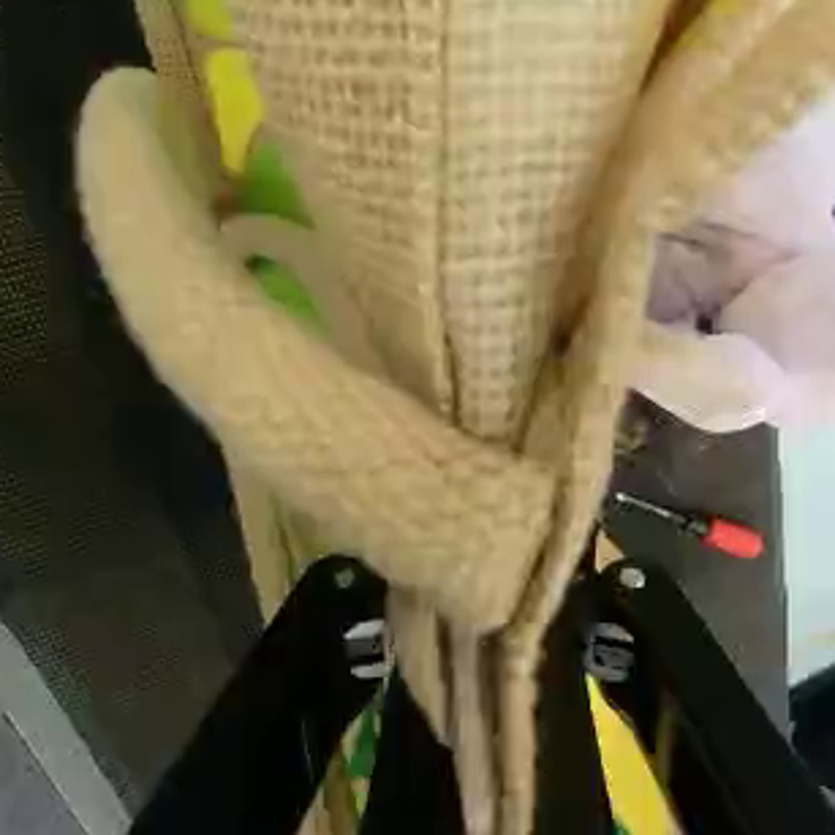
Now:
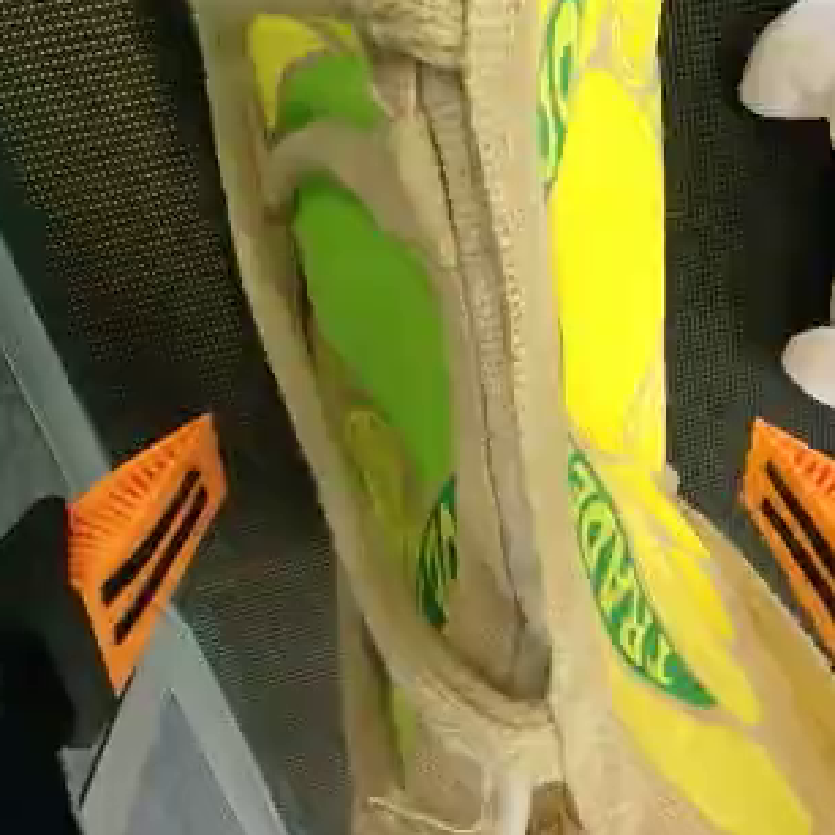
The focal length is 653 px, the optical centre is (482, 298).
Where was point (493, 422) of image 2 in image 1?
moved
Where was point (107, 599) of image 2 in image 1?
moved
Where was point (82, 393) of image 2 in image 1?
out of view
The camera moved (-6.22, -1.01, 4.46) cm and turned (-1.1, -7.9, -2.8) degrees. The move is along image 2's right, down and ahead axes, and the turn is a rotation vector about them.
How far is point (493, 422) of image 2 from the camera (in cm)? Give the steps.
Match in image 1: it moved, so can't triangulate
Depth by eye ≈ 10.9 cm
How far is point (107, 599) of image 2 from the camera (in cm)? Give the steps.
Match in image 1: it moved, so can't triangulate
Depth by eye ≈ 12.3 cm
